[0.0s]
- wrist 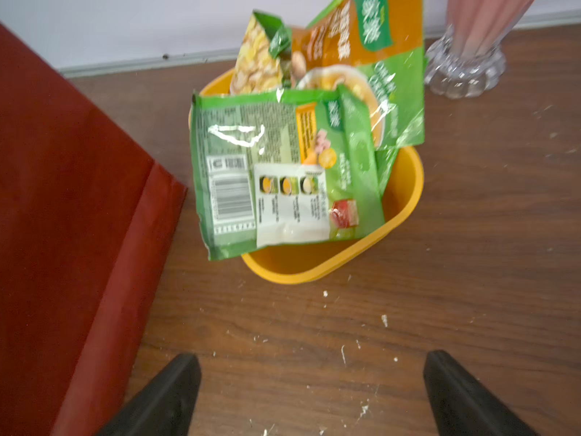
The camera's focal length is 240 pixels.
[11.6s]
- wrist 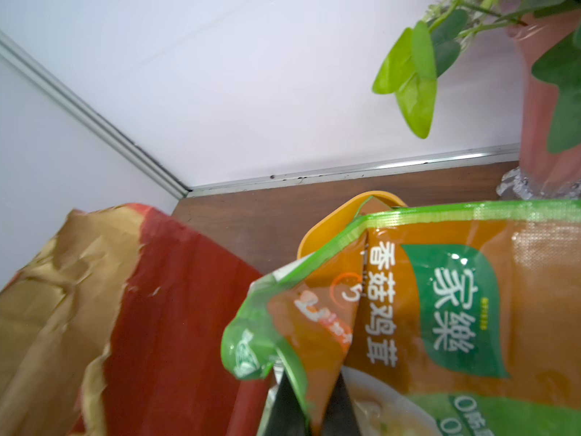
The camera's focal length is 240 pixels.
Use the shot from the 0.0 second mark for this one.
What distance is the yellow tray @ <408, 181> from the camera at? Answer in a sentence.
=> The z-distance from the camera to the yellow tray @ <408, 181> is 21 centimetres.
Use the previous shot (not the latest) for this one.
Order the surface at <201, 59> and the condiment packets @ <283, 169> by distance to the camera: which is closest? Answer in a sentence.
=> In the comparison between the surface at <201, 59> and the condiment packets @ <283, 169>, the closer to the camera is the condiment packets @ <283, 169>.
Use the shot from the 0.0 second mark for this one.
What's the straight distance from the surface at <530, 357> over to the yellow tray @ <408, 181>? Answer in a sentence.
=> The straight-line distance between the surface at <530, 357> and the yellow tray @ <408, 181> is 16 centimetres.
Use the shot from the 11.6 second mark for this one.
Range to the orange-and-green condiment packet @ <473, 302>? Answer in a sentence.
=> The range from the camera to the orange-and-green condiment packet @ <473, 302> is 10 centimetres.
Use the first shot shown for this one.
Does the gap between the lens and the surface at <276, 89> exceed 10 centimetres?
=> Yep
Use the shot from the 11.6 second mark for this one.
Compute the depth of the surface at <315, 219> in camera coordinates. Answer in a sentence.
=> The camera sees the surface at <315, 219> at a depth of 46 centimetres.
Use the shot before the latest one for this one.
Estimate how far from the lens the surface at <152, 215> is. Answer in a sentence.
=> The camera sees the surface at <152, 215> at a depth of 27 centimetres.
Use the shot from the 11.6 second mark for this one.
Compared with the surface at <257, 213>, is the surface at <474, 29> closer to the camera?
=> Yep
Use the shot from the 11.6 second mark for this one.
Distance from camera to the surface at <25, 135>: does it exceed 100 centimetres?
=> Nope
